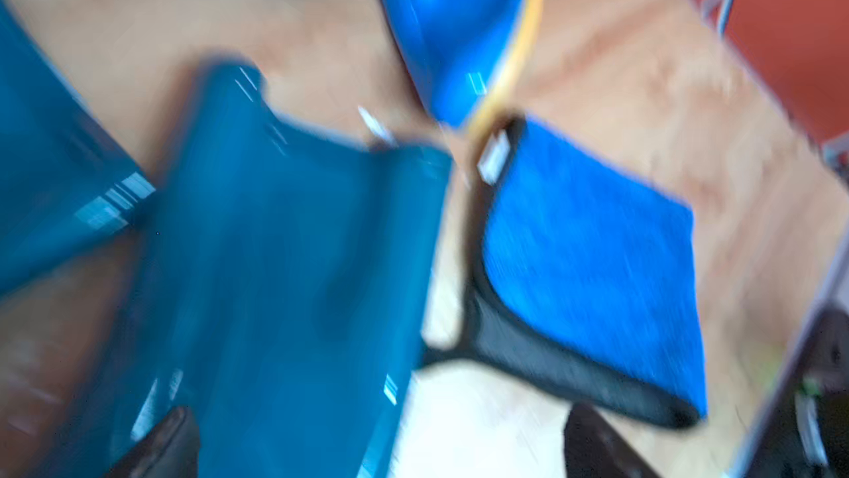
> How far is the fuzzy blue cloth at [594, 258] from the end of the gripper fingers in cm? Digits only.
22.5
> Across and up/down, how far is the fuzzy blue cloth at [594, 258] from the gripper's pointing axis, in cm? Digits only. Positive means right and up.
13.5, -7.9
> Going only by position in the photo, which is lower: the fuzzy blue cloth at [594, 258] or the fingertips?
the fingertips
